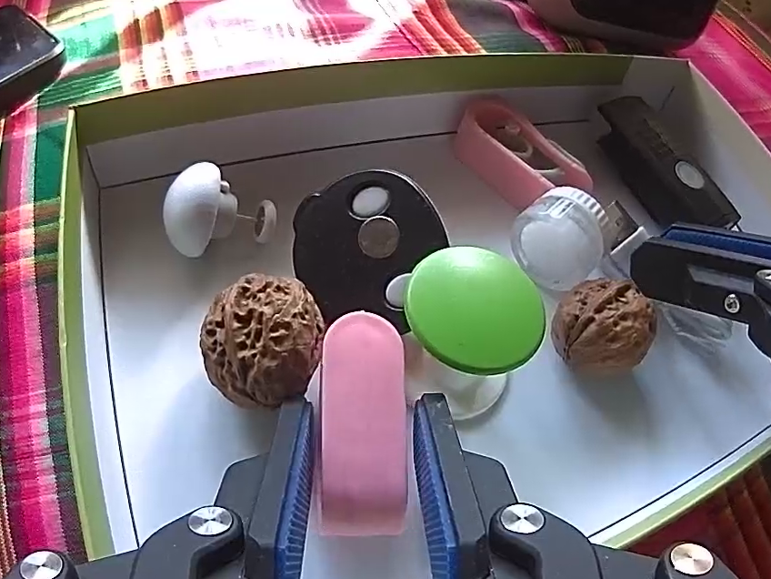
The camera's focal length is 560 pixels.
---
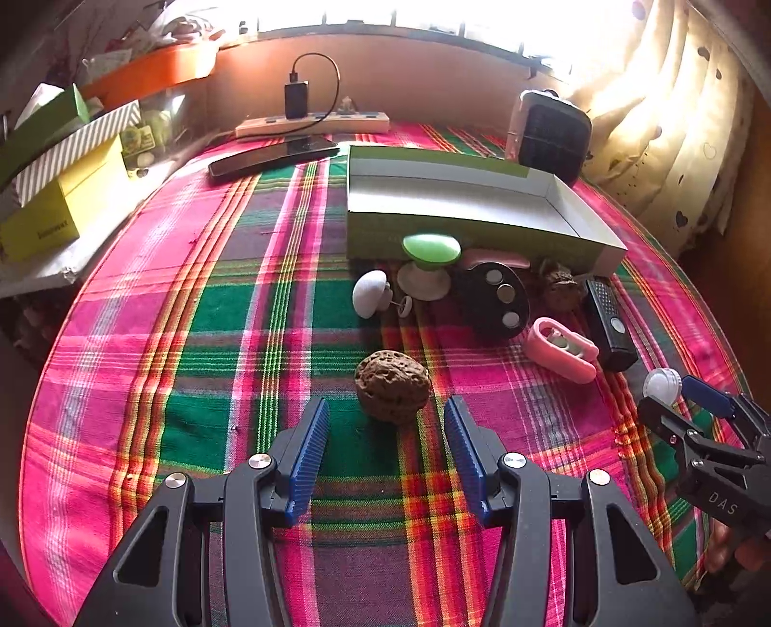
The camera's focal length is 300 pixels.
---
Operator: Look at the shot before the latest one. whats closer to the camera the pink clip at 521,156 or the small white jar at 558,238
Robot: the small white jar
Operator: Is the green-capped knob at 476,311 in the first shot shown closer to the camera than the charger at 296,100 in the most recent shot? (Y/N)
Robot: Y
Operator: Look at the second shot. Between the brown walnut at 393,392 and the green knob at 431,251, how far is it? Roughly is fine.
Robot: about 0.08 meters
